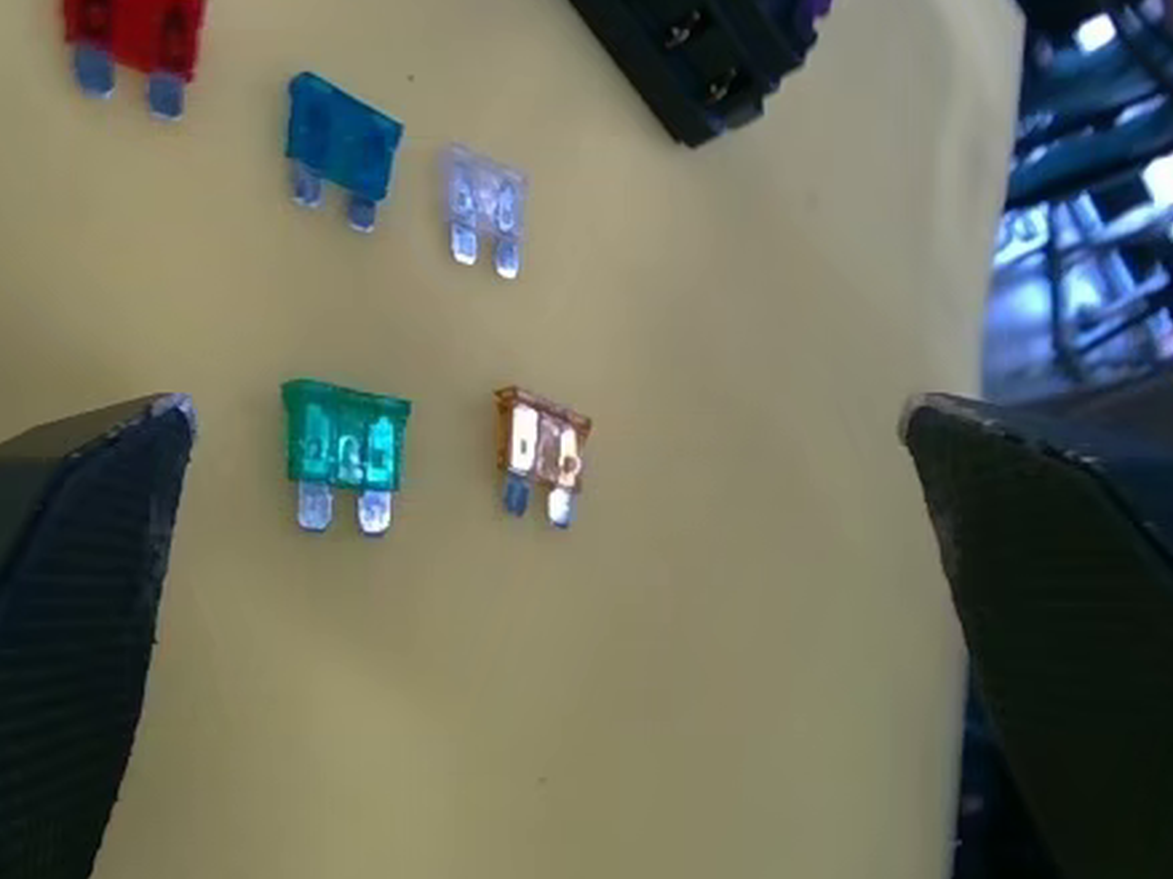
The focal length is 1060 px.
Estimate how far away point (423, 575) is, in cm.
13.9
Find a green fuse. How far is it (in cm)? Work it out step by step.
Pixel: (346, 431)
Endpoints: (326, 527), (347, 390)
Size in the image = √((347 − 326)² + (527 − 390)²) = 139 px
Actual size ≈ 1.7 cm
Distance from the camera = focal length × actual size ÷ size in the image = 1060 × 1.7 ÷ 139 = 13.0 cm
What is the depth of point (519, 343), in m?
0.167
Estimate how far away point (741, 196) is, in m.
0.235
